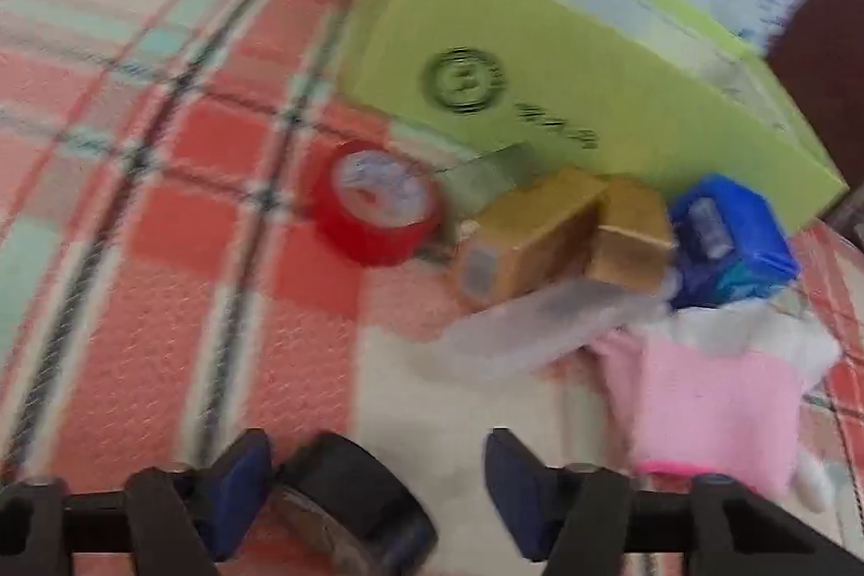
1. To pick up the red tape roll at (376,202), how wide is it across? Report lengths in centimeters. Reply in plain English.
The true width of the red tape roll at (376,202) is 4.7 centimeters.
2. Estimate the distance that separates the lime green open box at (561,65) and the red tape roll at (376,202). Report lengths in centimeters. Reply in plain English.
The distance of the lime green open box at (561,65) from the red tape roll at (376,202) is about 10.6 centimeters.
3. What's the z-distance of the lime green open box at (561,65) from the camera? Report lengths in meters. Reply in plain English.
The lime green open box at (561,65) appears at a camera distance of 0.239 meters.
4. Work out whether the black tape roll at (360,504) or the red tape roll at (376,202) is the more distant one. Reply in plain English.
Depth comparison of the black tape roll at (360,504) and the red tape roll at (376,202): the farther is the red tape roll.
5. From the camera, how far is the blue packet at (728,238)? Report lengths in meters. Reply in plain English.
The range from the camera to the blue packet at (728,238) is 0.246 meters.
